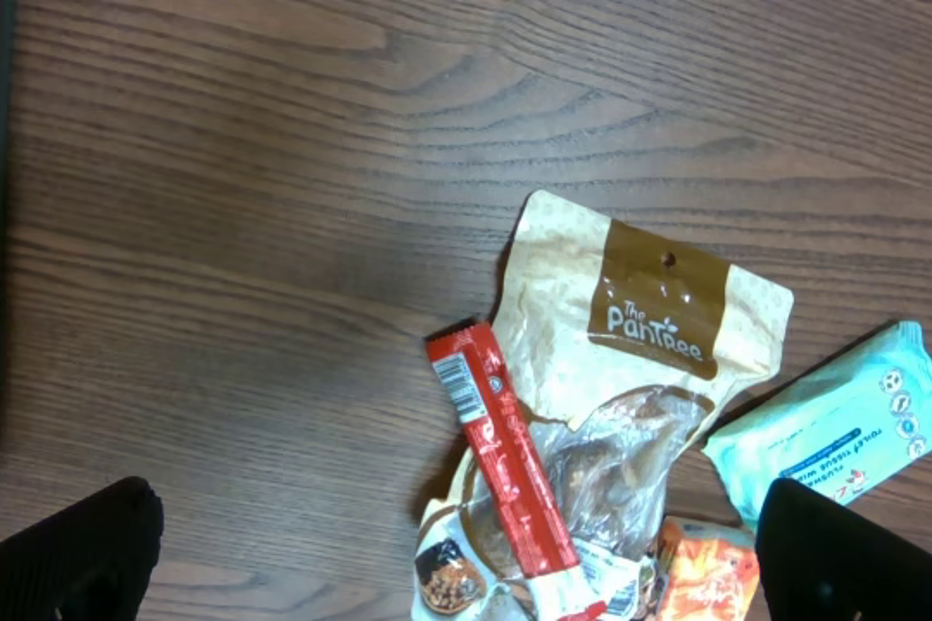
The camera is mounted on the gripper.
Prompt: Is the teal wipes pack located at (860, 416) less than 23cm from where the fingers end?
(A) No (B) Yes
Response: A

